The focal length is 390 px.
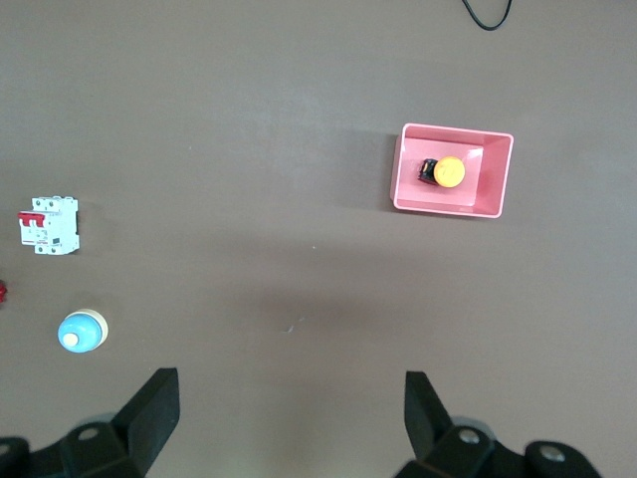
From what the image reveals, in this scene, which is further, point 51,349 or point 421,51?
point 51,349

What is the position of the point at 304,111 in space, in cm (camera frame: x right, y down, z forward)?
(-2.4, -18.4, 54.7)

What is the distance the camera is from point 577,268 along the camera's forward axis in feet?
1.942

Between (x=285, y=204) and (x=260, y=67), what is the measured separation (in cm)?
19.5

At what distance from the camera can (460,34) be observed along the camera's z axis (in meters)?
0.533

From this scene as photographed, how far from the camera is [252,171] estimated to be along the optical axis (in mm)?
560

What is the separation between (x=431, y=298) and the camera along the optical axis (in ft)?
1.955

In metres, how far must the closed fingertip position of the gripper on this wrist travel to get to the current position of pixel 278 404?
0.505

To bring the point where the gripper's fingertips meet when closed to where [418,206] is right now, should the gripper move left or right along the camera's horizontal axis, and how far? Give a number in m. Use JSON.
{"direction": "right", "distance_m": 0.145}

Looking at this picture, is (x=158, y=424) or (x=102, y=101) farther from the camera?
(x=102, y=101)

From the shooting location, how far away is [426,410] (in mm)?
118

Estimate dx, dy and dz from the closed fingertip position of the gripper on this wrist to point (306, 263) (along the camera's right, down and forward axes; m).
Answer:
(-0.012, -0.025, 0.420)

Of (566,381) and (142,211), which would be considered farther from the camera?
(566,381)

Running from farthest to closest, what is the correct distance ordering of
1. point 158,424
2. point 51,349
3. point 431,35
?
point 51,349
point 431,35
point 158,424

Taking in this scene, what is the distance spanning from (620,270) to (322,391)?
50.4 centimetres

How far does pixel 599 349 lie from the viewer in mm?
614

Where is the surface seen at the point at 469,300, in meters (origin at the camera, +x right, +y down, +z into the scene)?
(0.231, 0.093, 0.597)

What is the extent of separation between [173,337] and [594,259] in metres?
0.665

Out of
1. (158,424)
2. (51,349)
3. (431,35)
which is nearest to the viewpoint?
(158,424)

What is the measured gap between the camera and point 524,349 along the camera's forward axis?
0.612 meters

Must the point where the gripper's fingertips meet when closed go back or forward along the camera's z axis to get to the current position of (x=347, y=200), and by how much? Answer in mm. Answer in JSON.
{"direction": "forward", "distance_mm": 406}

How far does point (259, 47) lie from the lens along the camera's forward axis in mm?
532

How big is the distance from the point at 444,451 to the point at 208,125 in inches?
21.10

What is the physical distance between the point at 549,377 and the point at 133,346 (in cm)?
66.9

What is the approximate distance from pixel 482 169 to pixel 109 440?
1.854 feet

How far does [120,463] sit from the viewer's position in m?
0.086

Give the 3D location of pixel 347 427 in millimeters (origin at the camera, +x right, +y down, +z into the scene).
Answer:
(44, 307, 630)
